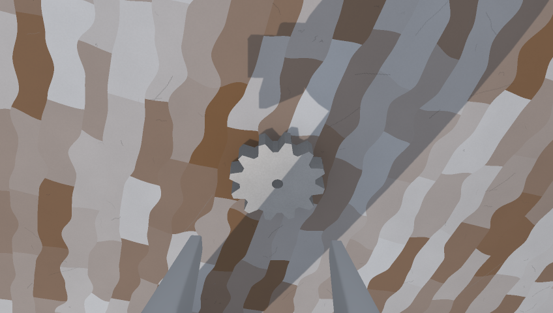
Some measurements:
Question: hmm, the spot at x=244, y=147... left of my hand or right?
Answer: left

Question: the move, not forward, that aims the claw at the spot at x=47, y=85? Give it in centimetres. Positive means right and down.
Answer: (-11.2, -3.7)

Question: Sideways, where's the gear seen at x=277, y=176 compared to the fingertips? Give it in centimetres. Positive means right.
Answer: 0.4

